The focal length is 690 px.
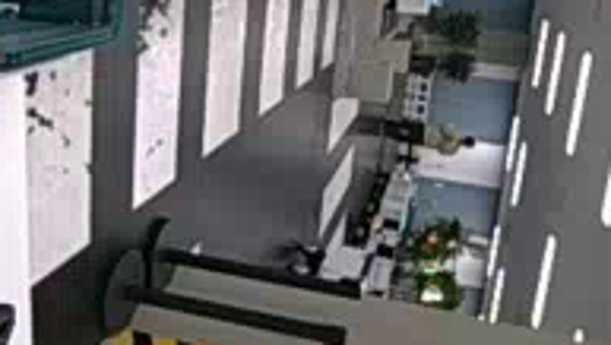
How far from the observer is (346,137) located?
821.5 cm

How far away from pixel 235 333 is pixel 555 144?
7681 mm

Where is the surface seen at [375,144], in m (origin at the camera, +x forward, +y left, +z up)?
(11.769, -1.169, 0.504)

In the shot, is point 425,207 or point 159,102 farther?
point 425,207

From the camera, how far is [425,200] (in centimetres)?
1434.6

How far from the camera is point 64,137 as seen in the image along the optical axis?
2088mm

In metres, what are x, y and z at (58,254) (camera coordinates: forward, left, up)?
(2.192, 0.791, -0.262)

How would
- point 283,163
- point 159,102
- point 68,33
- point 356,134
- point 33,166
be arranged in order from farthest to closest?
point 356,134 > point 283,163 > point 159,102 > point 33,166 > point 68,33

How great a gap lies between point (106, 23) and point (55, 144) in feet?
5.650

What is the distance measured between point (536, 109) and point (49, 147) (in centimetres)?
1081.8

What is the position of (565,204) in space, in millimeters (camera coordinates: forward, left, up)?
(8362, -3070, -359)

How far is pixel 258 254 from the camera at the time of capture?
4.841 metres

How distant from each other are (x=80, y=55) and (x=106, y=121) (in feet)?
1.041

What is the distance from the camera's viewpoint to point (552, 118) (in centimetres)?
998.0

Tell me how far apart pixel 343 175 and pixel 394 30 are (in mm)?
2742

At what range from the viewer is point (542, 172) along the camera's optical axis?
10009 millimetres

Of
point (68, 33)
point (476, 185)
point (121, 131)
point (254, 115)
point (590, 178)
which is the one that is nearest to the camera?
point (68, 33)

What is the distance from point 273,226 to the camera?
17.094ft

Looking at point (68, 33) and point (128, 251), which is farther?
point (128, 251)

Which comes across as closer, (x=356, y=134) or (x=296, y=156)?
(x=296, y=156)

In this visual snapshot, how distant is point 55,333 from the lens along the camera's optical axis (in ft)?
7.427

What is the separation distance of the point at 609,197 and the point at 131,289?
501.8 cm

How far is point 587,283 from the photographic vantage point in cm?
674.2
